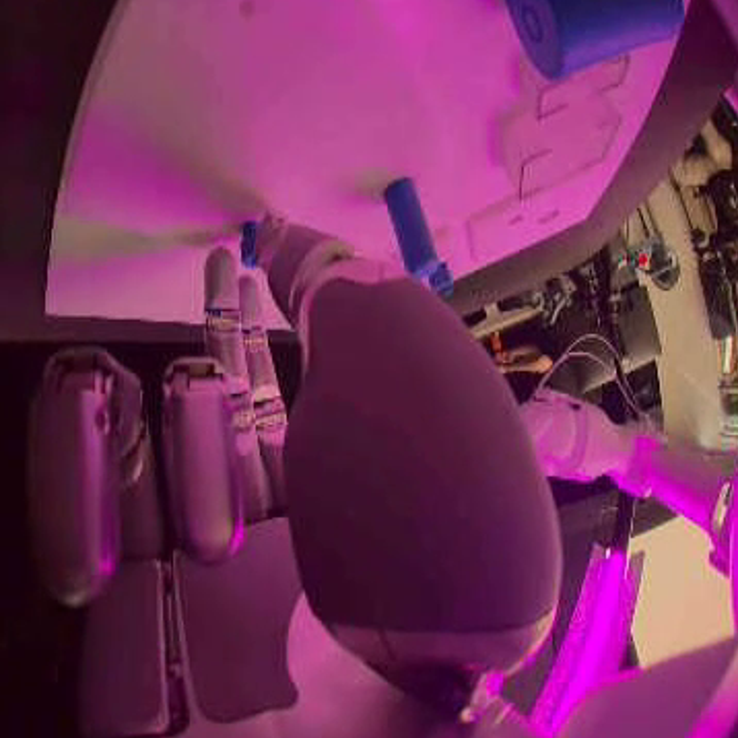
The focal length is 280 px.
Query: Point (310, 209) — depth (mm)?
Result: ~134 millimeters.
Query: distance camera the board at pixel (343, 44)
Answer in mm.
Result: ~62 millimeters.
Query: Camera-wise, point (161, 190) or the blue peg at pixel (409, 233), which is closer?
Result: Point (161, 190).
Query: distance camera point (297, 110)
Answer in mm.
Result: ~79 millimeters.
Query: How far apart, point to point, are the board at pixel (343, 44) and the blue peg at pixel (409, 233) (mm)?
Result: ~69 millimeters.
